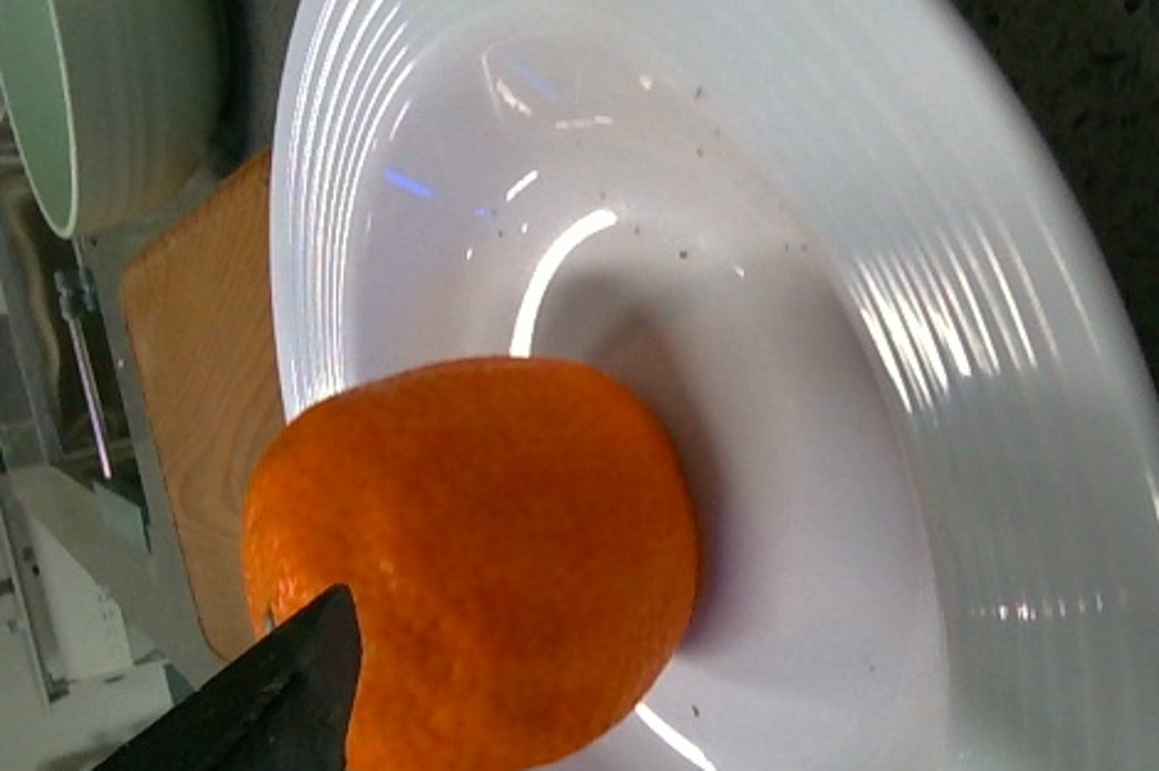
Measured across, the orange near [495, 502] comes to 6.9 cm.
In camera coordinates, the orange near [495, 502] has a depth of 13.8 cm.
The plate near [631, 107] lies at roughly 14.5 cm from the camera.
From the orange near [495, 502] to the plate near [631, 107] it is 6.1 cm.
